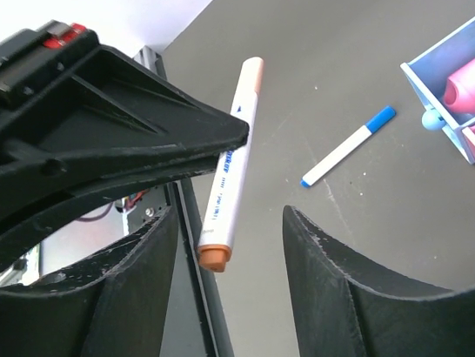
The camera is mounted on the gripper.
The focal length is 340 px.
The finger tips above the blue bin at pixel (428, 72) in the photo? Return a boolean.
false
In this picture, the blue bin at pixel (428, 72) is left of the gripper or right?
right
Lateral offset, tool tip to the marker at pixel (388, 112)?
6.2 inches right
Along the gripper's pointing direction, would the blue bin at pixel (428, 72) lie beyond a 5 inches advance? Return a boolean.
true
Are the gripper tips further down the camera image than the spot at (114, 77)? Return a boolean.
true
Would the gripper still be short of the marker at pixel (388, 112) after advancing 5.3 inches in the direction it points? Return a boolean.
true
